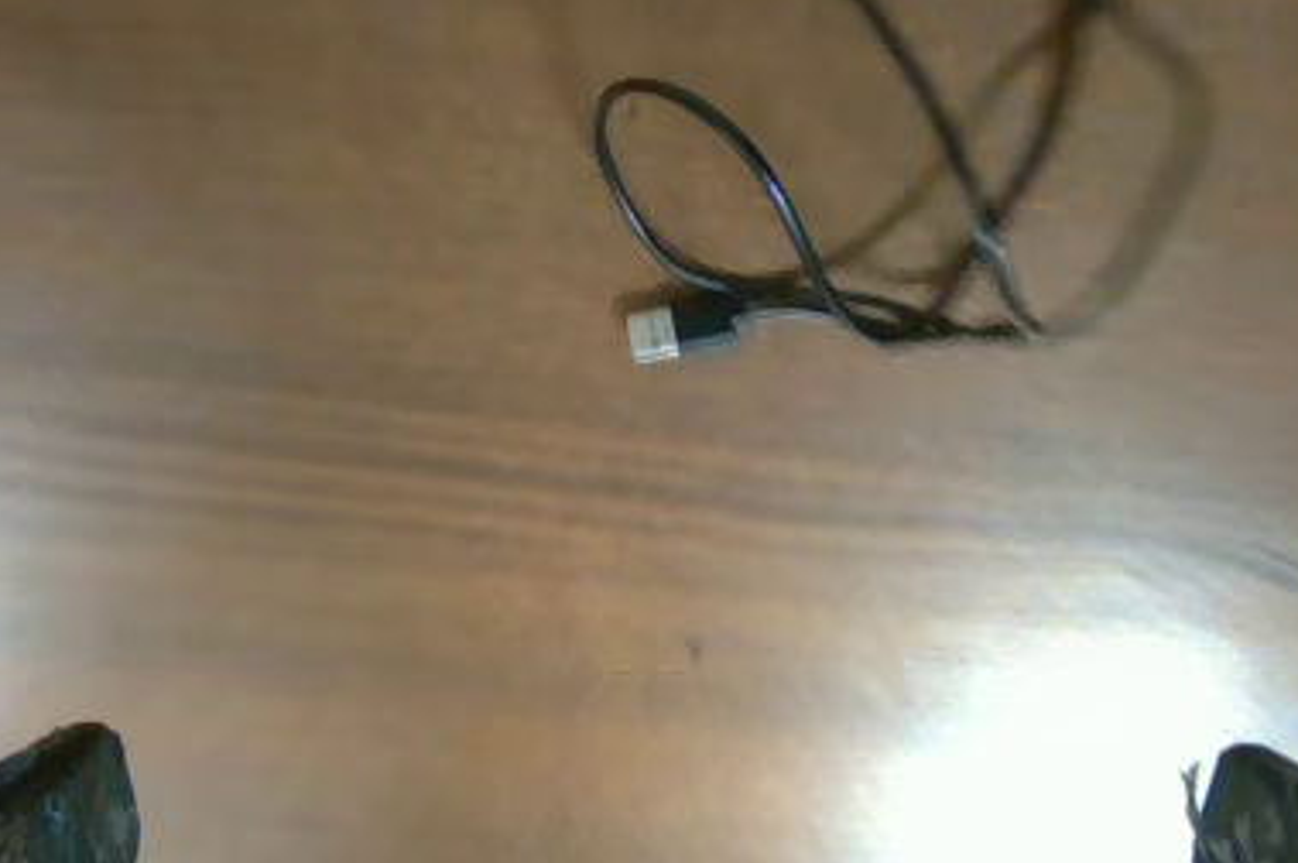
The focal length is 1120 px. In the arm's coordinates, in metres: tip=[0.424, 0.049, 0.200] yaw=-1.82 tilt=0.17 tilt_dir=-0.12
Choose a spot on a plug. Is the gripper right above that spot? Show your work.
Plug: pixel (679, 330)
Spot straight below the gripper: (697, 309)
Error right in the image ≈ -0.005 m
Error up in the image ≈ -0.006 m
Image right, in the arm's axes = (cos(yaw), sin(yaw)) = (cos(-1.82), sin(-1.82)) = (-0.247, -0.969)
Image up, in the arm's axes = (-sin(yaw), cos(yaw)) = (0.969, -0.247)
Move = error right * image right + error up * image up = -0.005 * (-0.247, -0.969) + (-0.006) * (0.969, -0.247) = (-0.005, 0.006) m
New position = tip + move = (0.424, 0.049) + (-0.005, 0.006) = (0.419, 0.055) m
Length of the move = sqrt((-0.005)^2 + 0.006^2) = 0.008 m
Lined up (within 0.02 m)? 0.008 < 0.02, so yes
